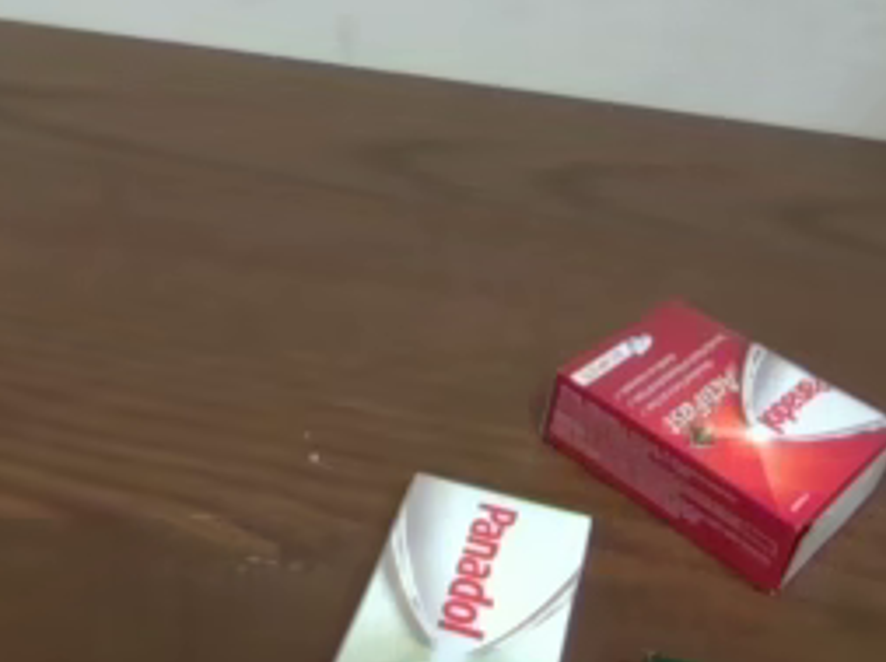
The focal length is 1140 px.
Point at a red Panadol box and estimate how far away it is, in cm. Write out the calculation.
Location: (688, 411)
Edges: (600, 348), (845, 518)
Span in pixels = sqrt((845 - 600)**2 + (518 - 348)**2) = 298 px
Real span ~ 8.8 cm
Depth = focal length * real span / span in pixels = 1140 * 8.8 / 298 = 33.7 cm
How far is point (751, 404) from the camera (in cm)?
35.2
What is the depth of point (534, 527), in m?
0.303
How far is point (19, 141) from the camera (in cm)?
50.8
